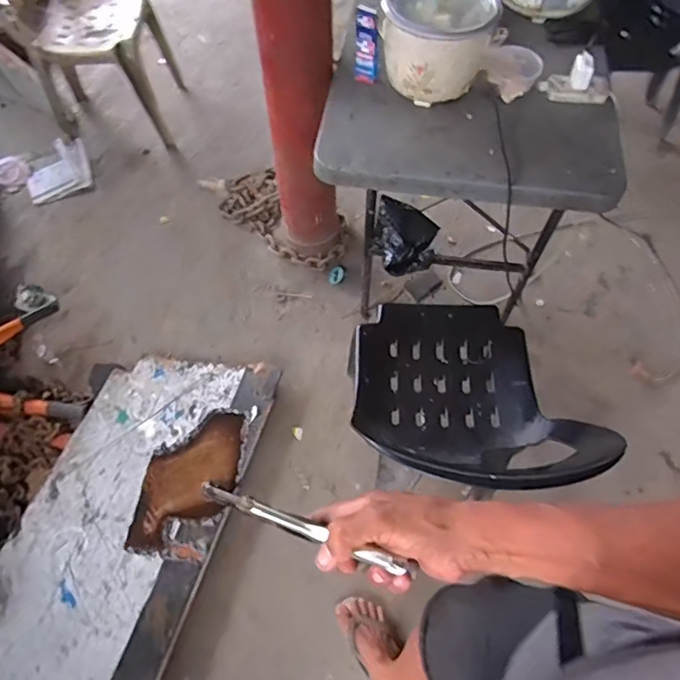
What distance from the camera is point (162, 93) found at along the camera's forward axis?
2263 mm

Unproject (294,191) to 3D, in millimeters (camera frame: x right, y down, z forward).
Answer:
(-132, -427, 1494)

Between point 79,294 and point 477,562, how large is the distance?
1.640 meters

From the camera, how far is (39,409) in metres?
1.526

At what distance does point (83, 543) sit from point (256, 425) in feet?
1.664

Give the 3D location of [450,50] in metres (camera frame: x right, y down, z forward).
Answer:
(0.212, -0.557, 0.990)

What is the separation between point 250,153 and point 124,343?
959 mm

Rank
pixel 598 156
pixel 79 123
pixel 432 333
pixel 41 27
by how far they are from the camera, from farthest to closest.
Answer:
pixel 79 123, pixel 41 27, pixel 432 333, pixel 598 156

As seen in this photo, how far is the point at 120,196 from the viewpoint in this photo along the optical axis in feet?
6.463

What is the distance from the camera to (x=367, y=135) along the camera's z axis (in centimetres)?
109.0

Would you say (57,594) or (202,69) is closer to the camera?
(57,594)

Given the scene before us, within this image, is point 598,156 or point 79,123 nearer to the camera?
point 598,156

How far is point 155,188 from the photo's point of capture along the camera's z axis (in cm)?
196.0

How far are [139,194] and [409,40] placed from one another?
51.84 inches

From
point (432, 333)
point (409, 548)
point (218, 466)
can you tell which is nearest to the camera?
point (409, 548)

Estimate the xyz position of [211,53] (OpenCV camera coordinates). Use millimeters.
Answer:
(-579, -1290, 2302)

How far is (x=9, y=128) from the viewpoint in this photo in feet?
7.032

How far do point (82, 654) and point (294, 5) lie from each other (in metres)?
1.472

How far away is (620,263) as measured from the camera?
5.901ft

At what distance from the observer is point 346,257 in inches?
69.21

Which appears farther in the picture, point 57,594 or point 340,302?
point 340,302

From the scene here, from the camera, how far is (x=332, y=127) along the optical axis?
3.518 feet

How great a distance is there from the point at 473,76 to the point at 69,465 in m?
1.387
